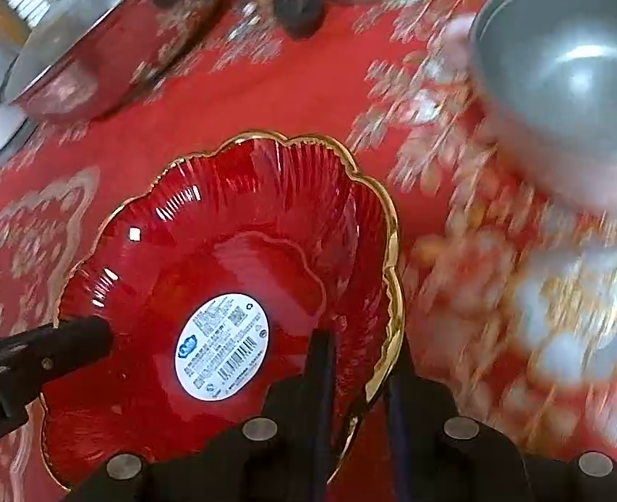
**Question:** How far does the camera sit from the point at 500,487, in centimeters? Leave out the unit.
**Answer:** 6.1

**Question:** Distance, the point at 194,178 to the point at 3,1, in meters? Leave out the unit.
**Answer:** 1.236

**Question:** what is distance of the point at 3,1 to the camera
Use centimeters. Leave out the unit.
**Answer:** 86.9

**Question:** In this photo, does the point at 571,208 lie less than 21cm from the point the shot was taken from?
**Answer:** yes

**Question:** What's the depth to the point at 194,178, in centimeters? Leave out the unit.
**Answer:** 18.9

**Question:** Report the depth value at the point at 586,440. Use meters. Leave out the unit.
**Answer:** 0.106

